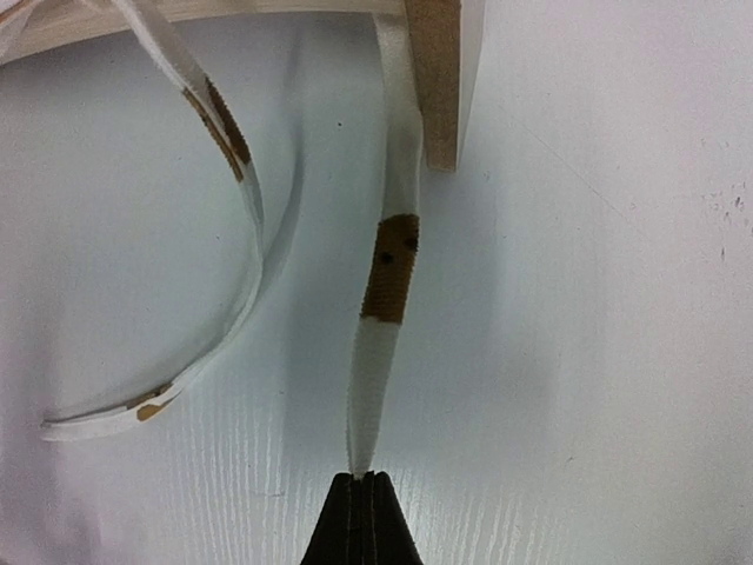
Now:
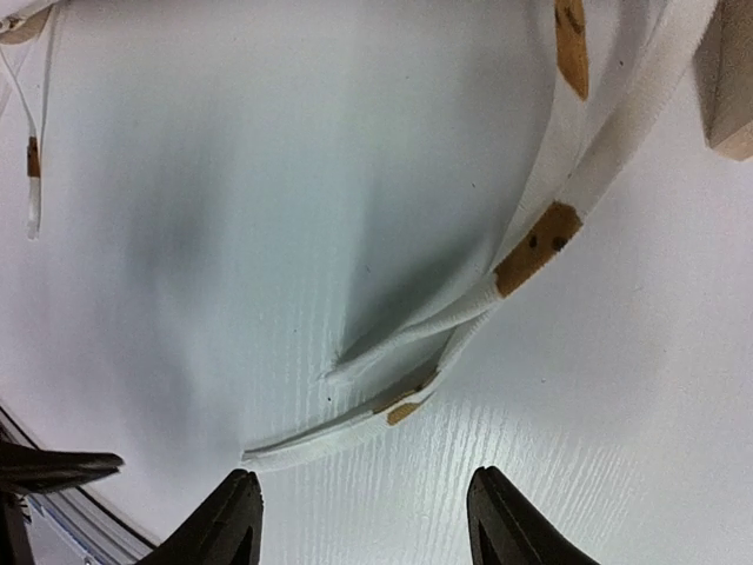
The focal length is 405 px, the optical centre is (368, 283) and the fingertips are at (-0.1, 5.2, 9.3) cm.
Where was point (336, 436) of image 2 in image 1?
[102, 421]
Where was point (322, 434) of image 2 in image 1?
[93, 418]
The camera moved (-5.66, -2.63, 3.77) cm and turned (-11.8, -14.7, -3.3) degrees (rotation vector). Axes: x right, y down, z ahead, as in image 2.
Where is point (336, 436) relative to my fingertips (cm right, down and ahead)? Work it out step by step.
Match in image 1: (102, 421)
Lens distortion: too large to triangulate
Depth by eye ≈ 15.9 cm
Right of the camera ≈ -1.3 cm
Down from the camera ≈ 6.3 cm
Offset = (right, down, depth) − fingertips = (-1.3, 6.3, 15.9) − (-0.1, 5.2, 9.3) = (-1.2, 1.1, 6.6) cm
Is that point where the fingertips would close? no
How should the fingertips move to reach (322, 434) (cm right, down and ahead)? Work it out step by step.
Match in image 1: (93, 418)
Lens distortion: too large to triangulate
Depth by eye ≈ 16.1 cm
Right of the camera ≈ -1.9 cm
Down from the camera ≈ 6.4 cm
Offset = (right, down, depth) − fingertips = (-1.9, 6.4, 16.1) − (-0.1, 5.2, 9.3) = (-1.8, 1.2, 6.8) cm
Is that point where the fingertips would close? no
